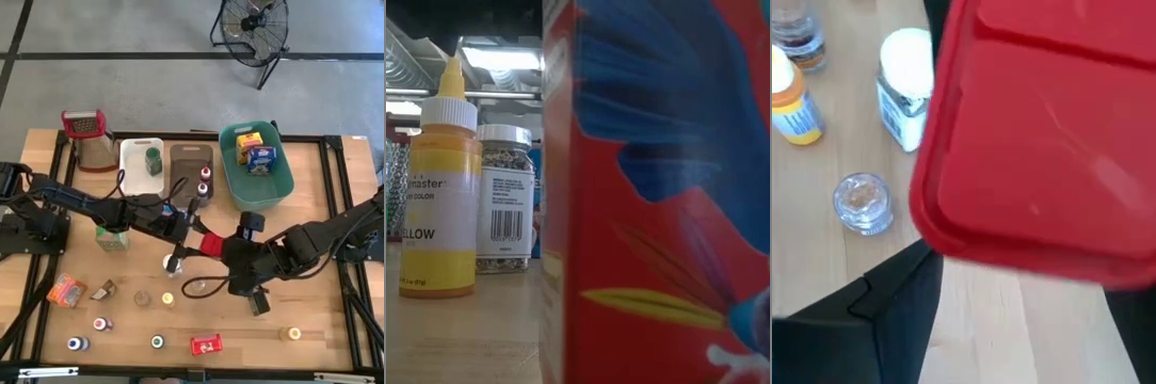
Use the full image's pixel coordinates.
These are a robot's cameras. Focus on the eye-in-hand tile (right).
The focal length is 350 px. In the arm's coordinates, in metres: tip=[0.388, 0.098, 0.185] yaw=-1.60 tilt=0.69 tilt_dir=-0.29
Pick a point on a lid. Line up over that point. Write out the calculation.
Lid: at (972, 240)
Where the gripper would land: (1025, 248)
Error right in the image ≈ -0.025 m
Error up in the image ≈ -0.006 m, ignoring height (the point only appears above the landing spot because of the viewpoint)
Image right, in the arm's axes = (cos(yaw), sin(yaw)) = (cos(-1.60), sin(-1.60)) = (-0.029, -1.000)
Image up, in the arm's axes = (-sin(yaw), cos(yaw)) = (1.000, -0.029)
Move = error right × image right + error up × image up = -0.025 × (-0.029, -1.000) + (-0.006) × (1.000, -0.029) = (-0.005, 0.025) m
New position = tip + move = (0.388, 0.098) + (-0.005, 0.025) = (0.383, 0.123) m
Distance to move = √((-0.005)² + 0.025²) = 0.025 m
Lined up already (within 0.02 m)? 0.025 ≥ 0.02, so no
